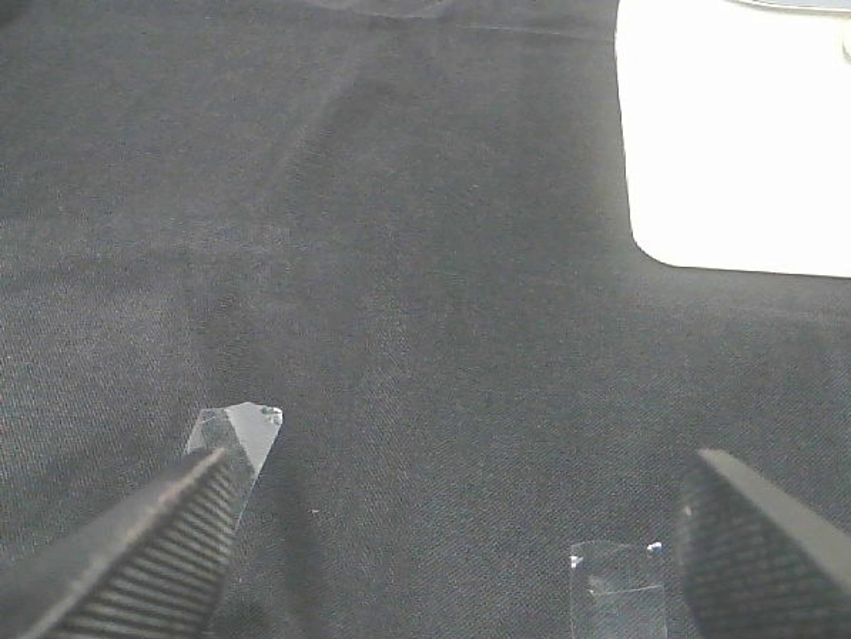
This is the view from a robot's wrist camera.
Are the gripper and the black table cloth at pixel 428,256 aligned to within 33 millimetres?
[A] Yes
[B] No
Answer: B
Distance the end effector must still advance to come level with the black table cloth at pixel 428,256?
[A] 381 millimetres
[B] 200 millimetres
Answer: A
